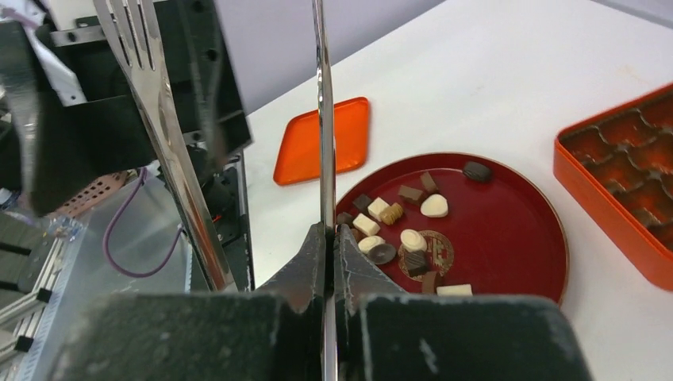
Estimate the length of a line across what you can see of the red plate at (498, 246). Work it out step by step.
Real size ≈ 28.0 cm
Edges: (351, 189), (567, 250)
Apparent size = √((567 − 351)² + (250 − 189)²) = 224 px
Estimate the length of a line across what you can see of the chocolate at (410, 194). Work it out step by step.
Real size ≈ 3.7 cm
Edges: (398, 191), (424, 199)
Apparent size = √((424 − 398)² + (199 − 191)²) = 27 px
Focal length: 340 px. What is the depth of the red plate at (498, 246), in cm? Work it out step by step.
Depth = focal length × real size / apparent size = 340 × 28.0 / 224 = 42.5 cm
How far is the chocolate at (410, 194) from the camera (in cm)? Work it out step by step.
Depth = focal length × real size / apparent size = 340 × 3.7 / 27 = 46.6 cm
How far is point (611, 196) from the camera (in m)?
0.326
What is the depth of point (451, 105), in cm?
57.3
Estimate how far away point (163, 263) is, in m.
0.646
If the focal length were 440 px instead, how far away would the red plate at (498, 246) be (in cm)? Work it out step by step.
Depth = focal length × real size / apparent size = 440 × 28.0 / 224 = 55.0 cm
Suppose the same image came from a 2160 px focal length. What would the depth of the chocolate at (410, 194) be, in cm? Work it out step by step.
Depth = focal length × real size / apparent size = 2160 × 3.7 / 27 = 296.0 cm
